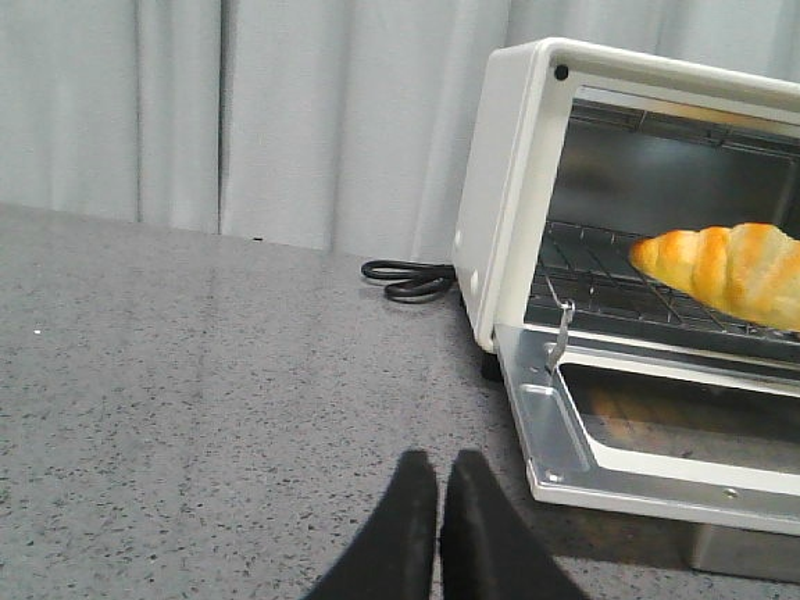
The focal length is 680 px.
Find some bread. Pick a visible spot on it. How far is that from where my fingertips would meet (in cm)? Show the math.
Where the fingertips would meet: pixel (442, 500), depth ≈ 11.6 cm
Bread: pixel (752, 271), depth ≈ 37.6 cm
Forward = object depth - fingertip depth = 37.6 - 11.6 = 26.0 cm
Right of the fingertips ≈ 16.8 cm
Down from the fingertips ≈ -5.2 cm
Straight-line distance = √(forward² + right² + down²) = √(26.0² + 16.8² + (-5.2)²) = 31.4 cm
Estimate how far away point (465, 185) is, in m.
0.561
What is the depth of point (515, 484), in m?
0.327
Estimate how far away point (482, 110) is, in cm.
53.4
